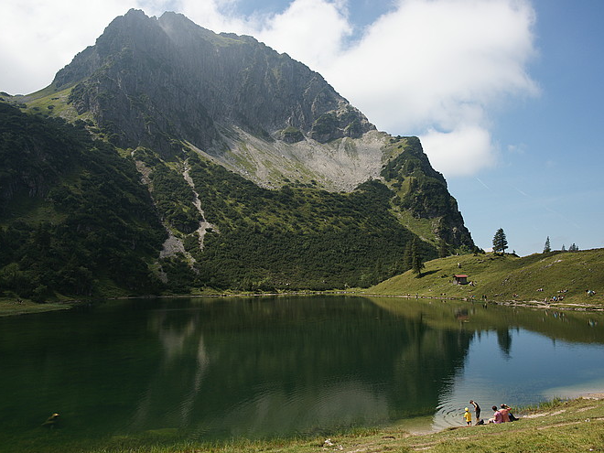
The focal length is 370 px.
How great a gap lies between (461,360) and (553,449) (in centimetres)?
3463

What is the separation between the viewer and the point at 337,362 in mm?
48086

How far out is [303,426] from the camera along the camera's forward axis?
28.7 meters

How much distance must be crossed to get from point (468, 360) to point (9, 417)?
160 feet

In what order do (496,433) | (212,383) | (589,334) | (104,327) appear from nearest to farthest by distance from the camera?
(496,433) < (212,383) < (589,334) < (104,327)

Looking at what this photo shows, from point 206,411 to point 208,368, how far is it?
14.3m

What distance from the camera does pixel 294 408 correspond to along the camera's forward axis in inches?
1283

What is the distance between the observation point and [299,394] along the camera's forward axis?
3618 cm

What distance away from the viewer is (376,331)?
223 ft

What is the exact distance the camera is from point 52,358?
166 feet

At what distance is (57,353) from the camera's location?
5313cm

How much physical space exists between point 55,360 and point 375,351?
43.5m

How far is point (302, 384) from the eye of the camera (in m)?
39.1

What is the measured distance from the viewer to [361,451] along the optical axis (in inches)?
787

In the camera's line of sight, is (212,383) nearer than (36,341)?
Yes

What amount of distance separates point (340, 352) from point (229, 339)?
2070 centimetres

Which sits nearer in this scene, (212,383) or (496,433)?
(496,433)

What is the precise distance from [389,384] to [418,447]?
19574 millimetres

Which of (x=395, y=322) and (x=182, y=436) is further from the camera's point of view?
(x=395, y=322)

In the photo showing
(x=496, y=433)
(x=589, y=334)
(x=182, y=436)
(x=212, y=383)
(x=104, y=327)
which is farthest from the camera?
(x=104, y=327)

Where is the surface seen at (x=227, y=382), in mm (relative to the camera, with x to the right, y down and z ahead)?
(-7986, 17013, 40032)

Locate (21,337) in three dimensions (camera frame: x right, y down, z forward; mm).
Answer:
(-47515, 18993, 63922)

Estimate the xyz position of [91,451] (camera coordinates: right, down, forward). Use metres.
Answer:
(-13.84, 14.89, 24.71)
